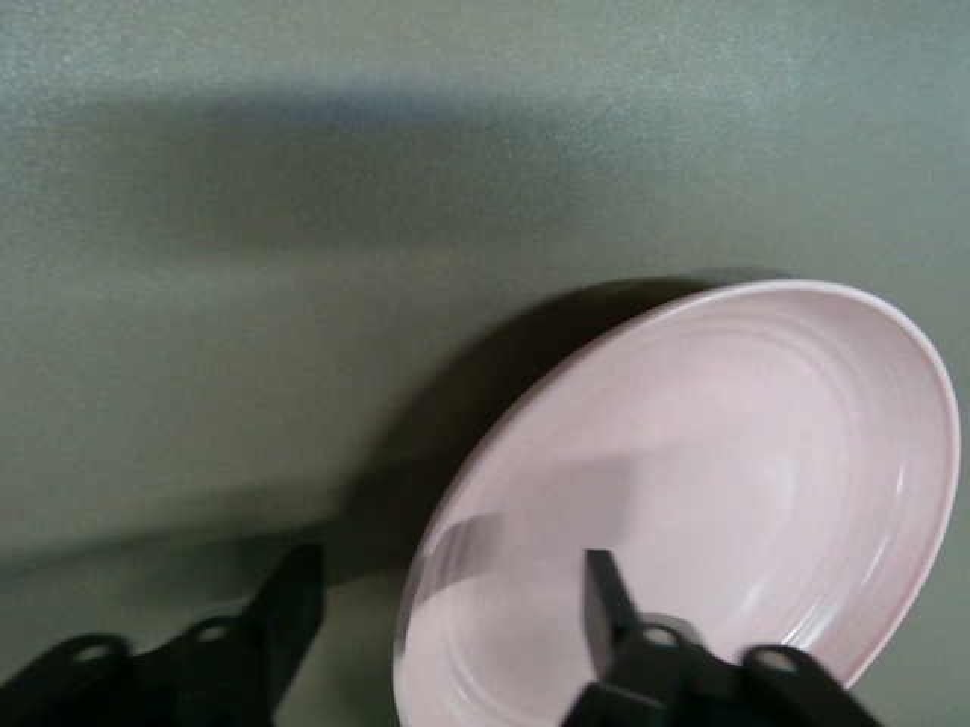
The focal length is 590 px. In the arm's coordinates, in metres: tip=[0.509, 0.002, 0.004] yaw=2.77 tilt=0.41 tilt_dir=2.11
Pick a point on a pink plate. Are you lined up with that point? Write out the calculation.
Pink plate: pixel (714, 456)
Where the gripper would land: (449, 585)
Error right in the picture ≈ 0.093 m
Error up in the picture ≈ 0.021 m
Picture right, in the arm's axes = (cos(yaw), sin(yaw)) = (cos(2.77), sin(2.77)) = (-0.932, 0.363)
Picture up, in the arm's axes = (-sin(yaw), cos(yaw)) = (-0.363, -0.932)
Move = error right × picture right + error up × picture up = 0.093 × (-0.932, 0.363) + 0.021 × (-0.363, -0.932) = (-0.094, 0.014) m
Target = tip + move = (0.509, 0.002) + (-0.094, 0.014) = (0.415, 0.016) m
Distance to move = √((-0.094)² + 0.014²) = 0.095 m
Lined up (within 0.02 m)? 0.095 ≥ 0.02, so no
